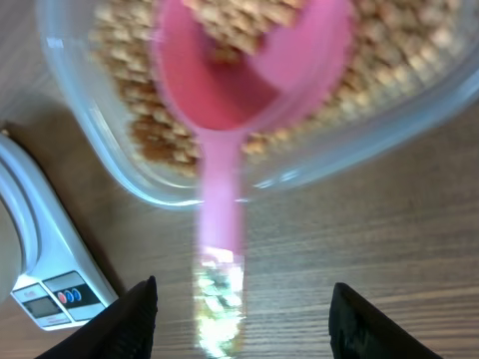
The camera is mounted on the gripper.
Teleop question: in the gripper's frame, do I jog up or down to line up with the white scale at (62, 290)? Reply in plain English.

For pointing at the white scale at (62, 290), the required vertical shift in the gripper's frame is down.

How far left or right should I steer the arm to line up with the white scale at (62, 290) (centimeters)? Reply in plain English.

My estimate is 17.8 cm left.

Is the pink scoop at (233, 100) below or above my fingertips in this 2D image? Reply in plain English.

The pink scoop at (233, 100) appears above the fingertips in the 2D image.

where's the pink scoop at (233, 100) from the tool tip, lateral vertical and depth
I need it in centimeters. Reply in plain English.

Looks like 0.5 cm left, 4.6 cm up and 5.9 cm forward.

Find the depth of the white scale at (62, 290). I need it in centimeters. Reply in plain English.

About 31.1 cm from the camera.

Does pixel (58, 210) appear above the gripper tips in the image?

Yes.

